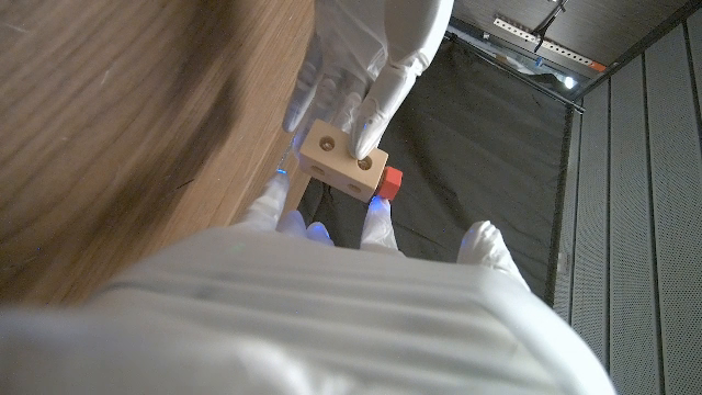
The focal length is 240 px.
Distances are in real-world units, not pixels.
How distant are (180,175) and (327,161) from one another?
146mm

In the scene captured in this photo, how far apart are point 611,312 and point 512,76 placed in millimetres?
1099

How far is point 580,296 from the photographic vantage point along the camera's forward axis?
1239mm

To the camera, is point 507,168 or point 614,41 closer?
point 507,168

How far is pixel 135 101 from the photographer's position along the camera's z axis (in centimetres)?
16.4

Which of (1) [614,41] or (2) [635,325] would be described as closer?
(2) [635,325]

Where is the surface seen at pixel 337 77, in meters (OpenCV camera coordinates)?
(-0.017, -0.111, 0.229)

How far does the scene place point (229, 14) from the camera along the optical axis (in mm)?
214

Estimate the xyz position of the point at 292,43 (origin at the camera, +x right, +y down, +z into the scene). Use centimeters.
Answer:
(-8.7, -20.5, 33.3)

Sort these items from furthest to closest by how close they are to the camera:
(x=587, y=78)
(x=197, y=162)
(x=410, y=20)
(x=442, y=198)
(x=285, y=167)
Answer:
(x=587, y=78) > (x=442, y=198) > (x=285, y=167) > (x=197, y=162) > (x=410, y=20)

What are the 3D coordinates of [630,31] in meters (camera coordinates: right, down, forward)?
(1.673, -0.983, 1.486)

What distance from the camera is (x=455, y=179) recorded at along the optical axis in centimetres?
81.8

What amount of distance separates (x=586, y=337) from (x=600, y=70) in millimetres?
1718

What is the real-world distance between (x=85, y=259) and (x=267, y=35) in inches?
9.93

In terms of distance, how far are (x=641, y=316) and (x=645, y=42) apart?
5.033 feet

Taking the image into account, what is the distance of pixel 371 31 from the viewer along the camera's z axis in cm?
19.0

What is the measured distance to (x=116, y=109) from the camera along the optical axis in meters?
0.155

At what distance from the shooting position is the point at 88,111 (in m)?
0.140

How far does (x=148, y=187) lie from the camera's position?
19.9 centimetres

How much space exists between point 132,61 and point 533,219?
0.996 metres

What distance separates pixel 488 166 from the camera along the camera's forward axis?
0.853 metres

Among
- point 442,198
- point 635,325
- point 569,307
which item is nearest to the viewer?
point 442,198

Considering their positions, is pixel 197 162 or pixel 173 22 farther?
pixel 197 162
